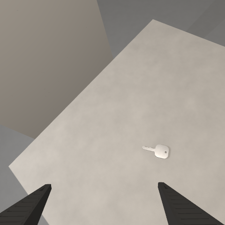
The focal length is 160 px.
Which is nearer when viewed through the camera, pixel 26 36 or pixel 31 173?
pixel 31 173

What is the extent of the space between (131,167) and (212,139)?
0.564 feet

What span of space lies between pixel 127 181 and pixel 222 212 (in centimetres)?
17.0

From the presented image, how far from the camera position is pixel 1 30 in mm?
467

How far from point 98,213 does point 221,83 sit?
38.4 cm

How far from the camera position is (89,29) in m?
0.689

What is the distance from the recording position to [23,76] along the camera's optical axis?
23.24 inches

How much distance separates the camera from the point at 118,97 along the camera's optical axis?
41.2 cm

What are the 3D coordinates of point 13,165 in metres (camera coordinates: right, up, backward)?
(-0.234, -0.125, -0.395)

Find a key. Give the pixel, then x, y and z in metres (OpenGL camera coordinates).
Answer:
[159, 151], at (0.096, -0.079, -0.336)

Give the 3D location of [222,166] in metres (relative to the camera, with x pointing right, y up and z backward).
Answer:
(0.206, -0.101, -0.305)

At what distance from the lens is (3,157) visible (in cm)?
135.8

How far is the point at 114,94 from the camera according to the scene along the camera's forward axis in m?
0.418

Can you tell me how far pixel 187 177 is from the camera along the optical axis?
30.9 cm

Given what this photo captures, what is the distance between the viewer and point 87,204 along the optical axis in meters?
0.326

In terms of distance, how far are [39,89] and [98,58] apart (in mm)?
325
